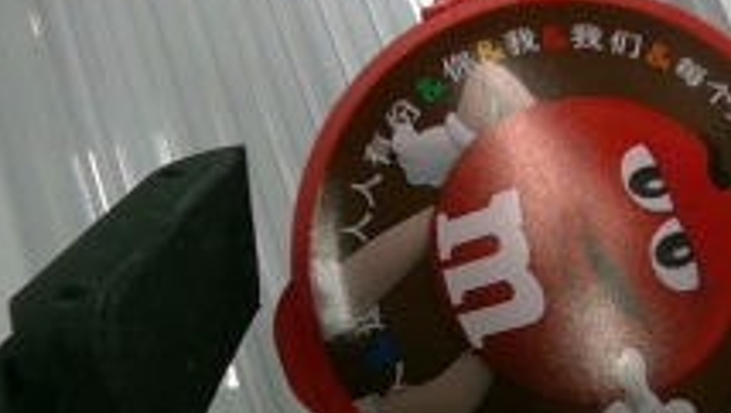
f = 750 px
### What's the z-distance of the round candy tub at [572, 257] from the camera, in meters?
About 0.077 meters.

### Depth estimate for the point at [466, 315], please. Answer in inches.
About 3.1 inches.

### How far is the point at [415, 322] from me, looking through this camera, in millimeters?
About 79 millimeters.

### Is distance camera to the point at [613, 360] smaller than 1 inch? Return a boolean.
False

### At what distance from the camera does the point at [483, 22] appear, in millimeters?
About 78 millimeters.

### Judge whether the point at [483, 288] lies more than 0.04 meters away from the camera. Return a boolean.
True

